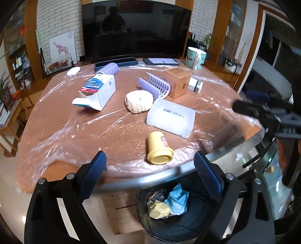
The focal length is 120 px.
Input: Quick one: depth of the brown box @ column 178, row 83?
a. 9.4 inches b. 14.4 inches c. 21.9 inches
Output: a
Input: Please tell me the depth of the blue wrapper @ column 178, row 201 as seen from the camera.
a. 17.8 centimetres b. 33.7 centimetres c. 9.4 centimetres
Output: b
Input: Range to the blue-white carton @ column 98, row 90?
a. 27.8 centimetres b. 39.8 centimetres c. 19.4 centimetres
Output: c
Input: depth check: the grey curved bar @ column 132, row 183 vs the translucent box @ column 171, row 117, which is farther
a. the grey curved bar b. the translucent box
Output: b
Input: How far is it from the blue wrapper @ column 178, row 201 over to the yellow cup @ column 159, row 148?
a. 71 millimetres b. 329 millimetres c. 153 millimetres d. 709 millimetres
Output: b
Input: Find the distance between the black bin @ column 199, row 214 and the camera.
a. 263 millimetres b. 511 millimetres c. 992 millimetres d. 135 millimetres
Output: a
